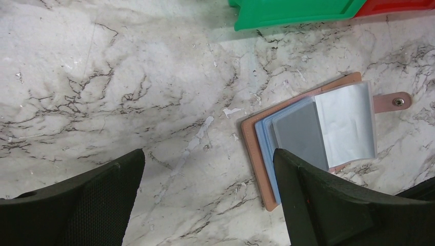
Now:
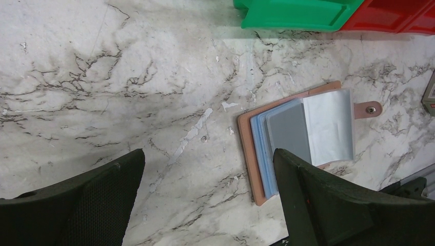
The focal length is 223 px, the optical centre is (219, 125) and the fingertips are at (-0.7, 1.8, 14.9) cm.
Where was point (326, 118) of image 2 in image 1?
[342, 115]
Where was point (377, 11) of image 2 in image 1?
out of view
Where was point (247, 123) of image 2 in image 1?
[252, 128]
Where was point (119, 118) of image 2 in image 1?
[117, 135]
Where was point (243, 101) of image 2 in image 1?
[247, 105]
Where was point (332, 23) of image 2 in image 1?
[344, 10]
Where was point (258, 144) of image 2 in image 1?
[265, 149]
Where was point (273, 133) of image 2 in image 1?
[281, 136]
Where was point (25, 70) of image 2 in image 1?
[23, 98]
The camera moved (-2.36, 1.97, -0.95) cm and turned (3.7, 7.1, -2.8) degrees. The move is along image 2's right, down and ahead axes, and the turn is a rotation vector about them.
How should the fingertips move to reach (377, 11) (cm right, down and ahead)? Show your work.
In image 1: out of view, so can't triangulate
Depth ≈ 23.5 cm
Right of the camera ≈ 16.9 cm
Down from the camera ≈ -12.2 cm
Offset = (right, down, depth) − fingertips = (16.9, -12.2, 23.5) − (-0.7, 1.8, 14.9) = (17.6, -14.0, 8.6) cm
Would the fingertips close on that exact spot? no
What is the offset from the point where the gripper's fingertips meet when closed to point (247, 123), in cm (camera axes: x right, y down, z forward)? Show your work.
In image 1: (252, 128)
Lens distortion: small
With the camera's turn undone = (252, 128) rotated by (-3.7, -7.1, 2.8) degrees = (224, 143)
Disparity in x = 224 − 247 = -23 px
Pixels from centre = 224 − 219 = 5 px
Depth = (focal length × move right − pixels from centre × move ahead) / disparity = (223 × (-2.36) − 5 × (-0.95)) / (-23) = (-526.28 − (-4.75)) / (-23) = -521.53 / (-23) = 22.7 cm
Right of the camera = (x − centre x) × depth / focal length = (247 − 219) × 22.7 / 223 = 2.9 cm
Down from the camera = (y − centre y) × depth / focal length = (123 − 125) × 22.7 / 223 = -0.2 cm
Offset = (right, down, depth) − fingertips = (2.9, -0.2, 22.7) − (-0.7, 1.8, 14.9) = (3.6, -2.0, 7.8) cm
Would the fingertips close on that exact spot? no
